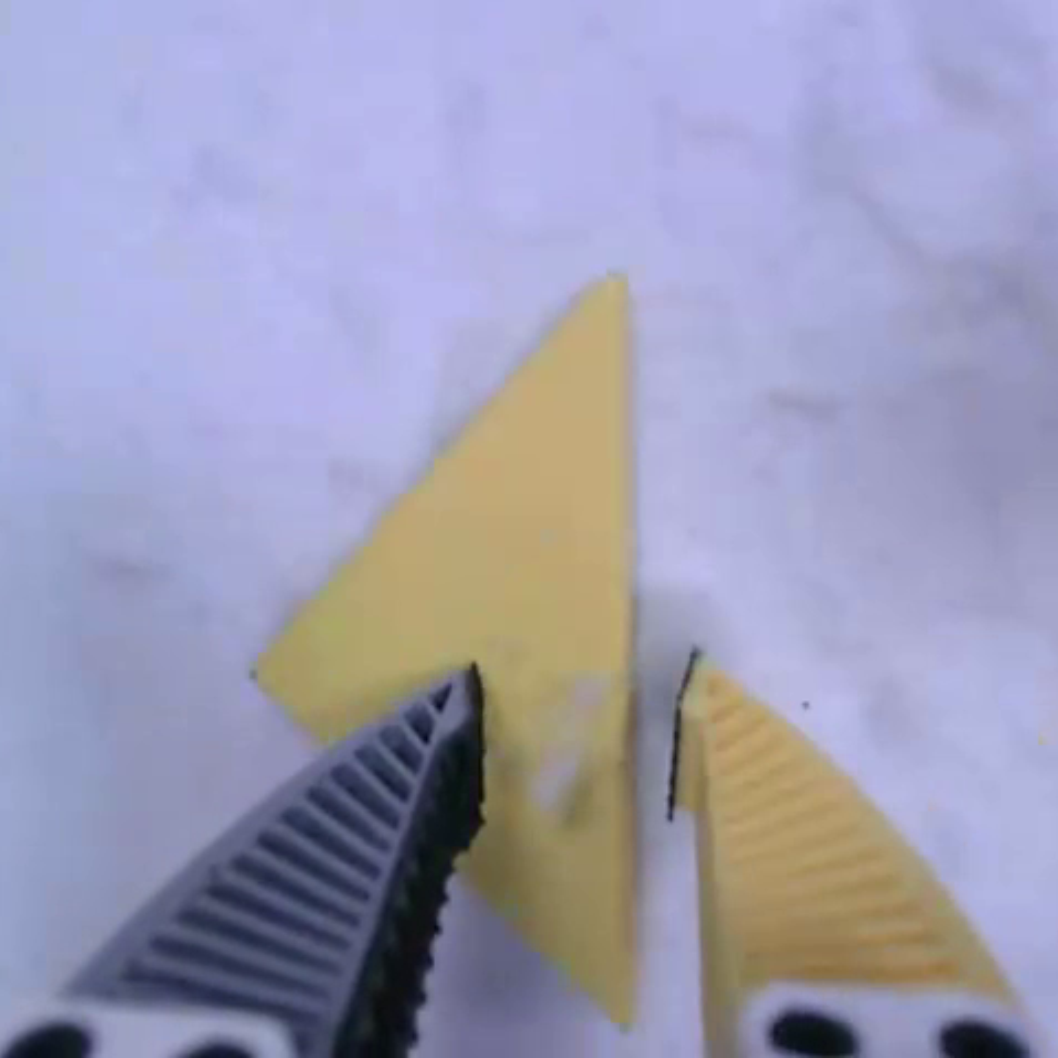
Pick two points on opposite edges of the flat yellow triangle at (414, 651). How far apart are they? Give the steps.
Real size ~ 5.0 cm
Edge pixels: (261, 652), (633, 650)
Size in pixels = sqrt((633 - 261)**2 + (652 - 650)**2) = 372 px
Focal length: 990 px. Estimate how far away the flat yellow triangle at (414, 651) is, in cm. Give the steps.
Distance = focal length * real size / size in pixels = 990 * 5.0 / 372 = 13.3 cm
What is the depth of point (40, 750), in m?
0.144
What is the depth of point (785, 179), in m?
0.108
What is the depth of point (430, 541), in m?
0.124
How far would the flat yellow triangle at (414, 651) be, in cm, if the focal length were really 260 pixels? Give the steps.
Distance = focal length * real size / size in pixels = 260 * 5.0 / 372 = 3.5 cm
